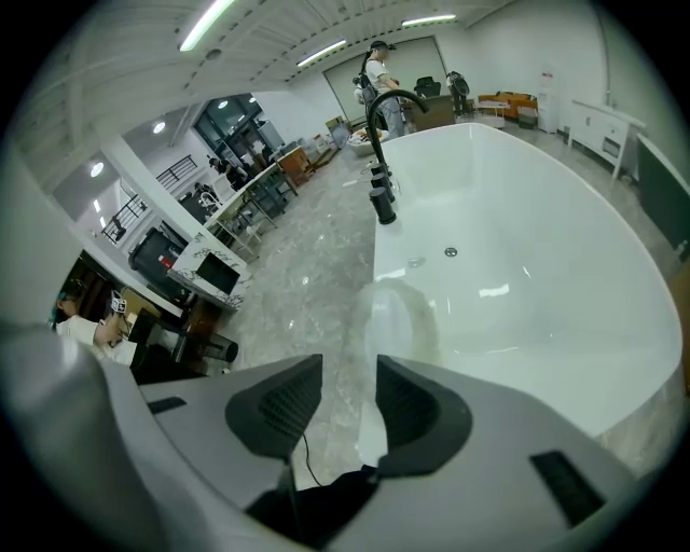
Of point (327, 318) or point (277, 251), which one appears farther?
point (277, 251)

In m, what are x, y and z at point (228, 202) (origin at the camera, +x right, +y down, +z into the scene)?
(-1.704, -1.059, 1.868)

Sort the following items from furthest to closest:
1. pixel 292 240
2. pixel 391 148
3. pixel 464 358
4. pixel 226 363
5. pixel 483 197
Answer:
pixel 292 240
pixel 226 363
pixel 391 148
pixel 483 197
pixel 464 358

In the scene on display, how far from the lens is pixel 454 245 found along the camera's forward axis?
76.6 centimetres

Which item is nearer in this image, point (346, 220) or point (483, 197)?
point (483, 197)

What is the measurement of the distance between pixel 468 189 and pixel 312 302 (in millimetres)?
1368

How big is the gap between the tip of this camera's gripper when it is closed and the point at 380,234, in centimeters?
33.7

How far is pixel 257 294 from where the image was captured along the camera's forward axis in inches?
60.56

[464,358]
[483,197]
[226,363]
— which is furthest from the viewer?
[226,363]

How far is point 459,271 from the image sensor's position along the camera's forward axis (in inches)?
26.94

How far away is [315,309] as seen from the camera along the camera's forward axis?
109.2cm

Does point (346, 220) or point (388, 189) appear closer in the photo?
point (388, 189)

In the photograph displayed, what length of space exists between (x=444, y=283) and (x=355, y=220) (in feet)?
3.521

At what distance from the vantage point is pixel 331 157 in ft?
12.730

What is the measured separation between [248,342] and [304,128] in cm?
632.2

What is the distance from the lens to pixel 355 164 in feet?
8.786

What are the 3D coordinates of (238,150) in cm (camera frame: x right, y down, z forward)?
(-460.1, -529.9, 500.3)

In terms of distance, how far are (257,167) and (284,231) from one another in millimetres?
5867

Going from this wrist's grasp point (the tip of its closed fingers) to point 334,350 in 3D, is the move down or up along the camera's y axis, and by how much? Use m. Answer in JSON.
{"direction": "down", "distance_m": 0.358}

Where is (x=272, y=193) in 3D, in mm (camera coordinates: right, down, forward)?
(-1387, -1512, 2596)

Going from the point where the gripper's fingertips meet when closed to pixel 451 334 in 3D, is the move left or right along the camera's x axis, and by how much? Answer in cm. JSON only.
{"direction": "right", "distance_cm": 40.6}

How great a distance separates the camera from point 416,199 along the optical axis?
3.508ft

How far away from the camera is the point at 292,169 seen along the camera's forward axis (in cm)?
326.9

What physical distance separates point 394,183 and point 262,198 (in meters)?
2.751

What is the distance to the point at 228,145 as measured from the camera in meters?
4.766

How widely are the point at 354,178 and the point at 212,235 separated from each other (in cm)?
210.4

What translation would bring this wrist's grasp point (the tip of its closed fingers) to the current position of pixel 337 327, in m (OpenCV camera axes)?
(-0.059, 0.243, 0.836)
